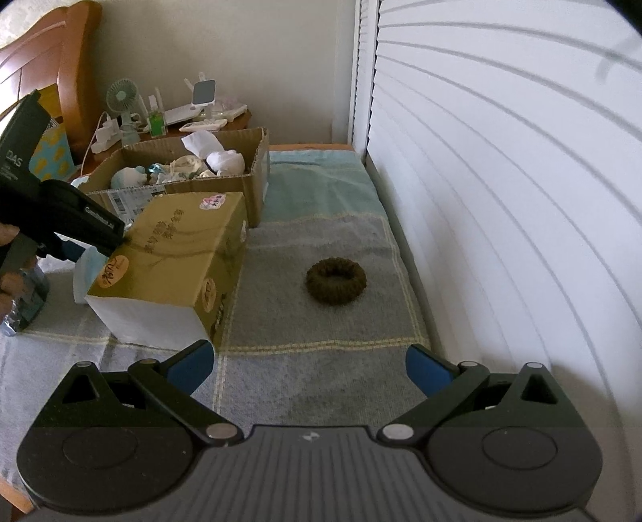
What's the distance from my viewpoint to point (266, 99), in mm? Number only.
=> 855
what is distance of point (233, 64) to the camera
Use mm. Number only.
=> 756
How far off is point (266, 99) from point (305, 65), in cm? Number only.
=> 17.3
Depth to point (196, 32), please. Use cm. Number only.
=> 66.1
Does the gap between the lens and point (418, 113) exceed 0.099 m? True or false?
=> True.
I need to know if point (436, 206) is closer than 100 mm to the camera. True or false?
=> False.
